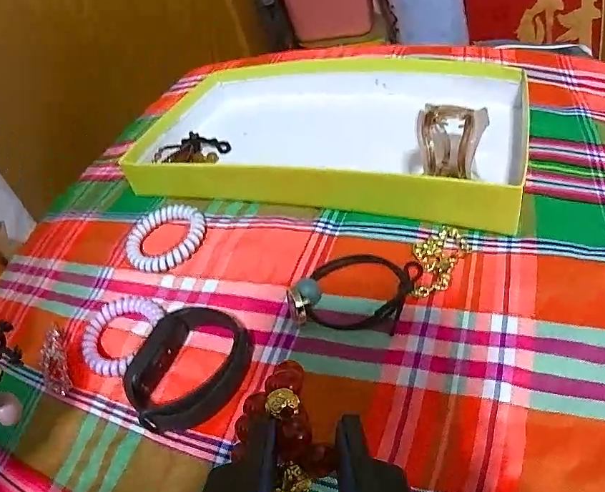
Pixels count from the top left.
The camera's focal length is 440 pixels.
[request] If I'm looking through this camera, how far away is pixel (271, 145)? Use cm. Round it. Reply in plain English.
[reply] Pixel (271, 145) has a depth from the camera of 33 cm.
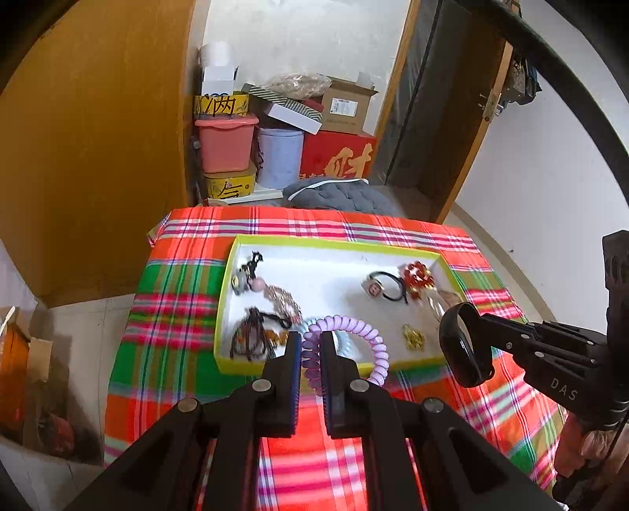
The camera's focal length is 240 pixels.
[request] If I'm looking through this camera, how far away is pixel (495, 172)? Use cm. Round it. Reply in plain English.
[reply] Pixel (495, 172) has a depth from the camera of 132 cm.
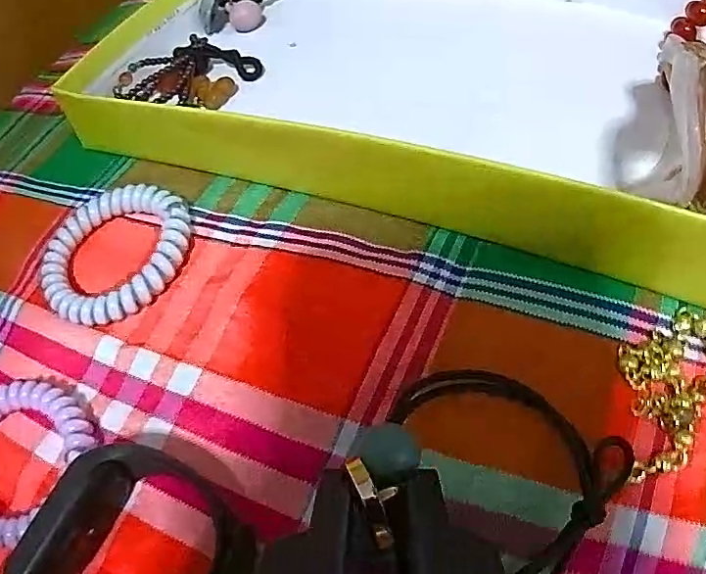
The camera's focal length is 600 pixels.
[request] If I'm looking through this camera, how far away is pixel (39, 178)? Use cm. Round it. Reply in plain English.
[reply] Pixel (39, 178) has a depth from the camera of 24 cm.
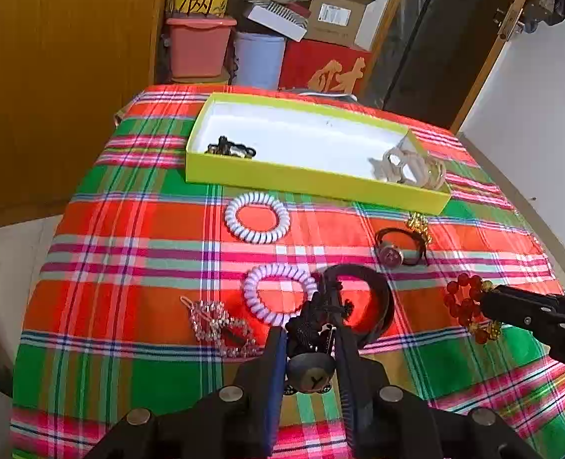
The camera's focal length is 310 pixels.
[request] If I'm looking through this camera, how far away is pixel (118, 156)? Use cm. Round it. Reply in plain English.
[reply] Pixel (118, 156) has a depth from the camera of 29 cm.
